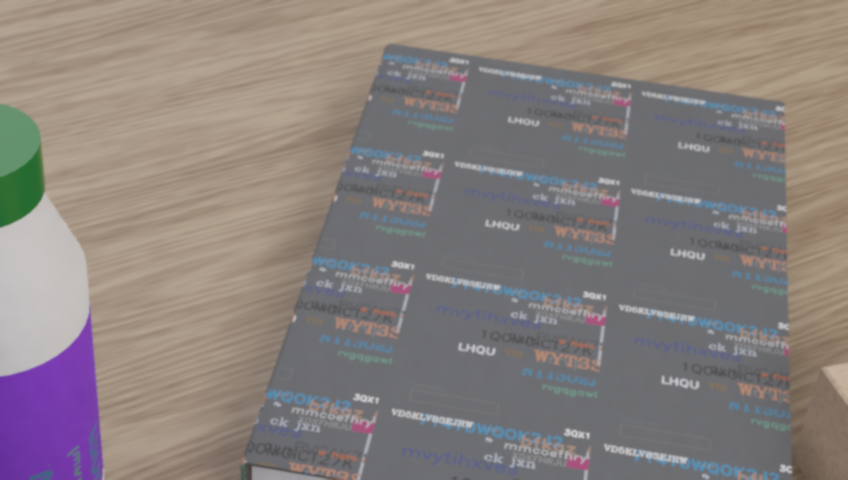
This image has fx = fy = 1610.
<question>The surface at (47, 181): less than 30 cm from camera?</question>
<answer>No</answer>
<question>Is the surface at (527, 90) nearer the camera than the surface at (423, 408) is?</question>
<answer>No</answer>
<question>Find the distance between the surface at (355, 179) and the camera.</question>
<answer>The camera sees the surface at (355, 179) at a depth of 50.9 cm.</answer>
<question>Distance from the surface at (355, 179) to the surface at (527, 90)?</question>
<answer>The distance from the surface at (527, 90) to the surface at (355, 179) is 8.0 cm.</answer>
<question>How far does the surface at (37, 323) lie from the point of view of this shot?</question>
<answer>The estimated depth of the surface at (37, 323) from the camera is 35.2 cm.</answer>
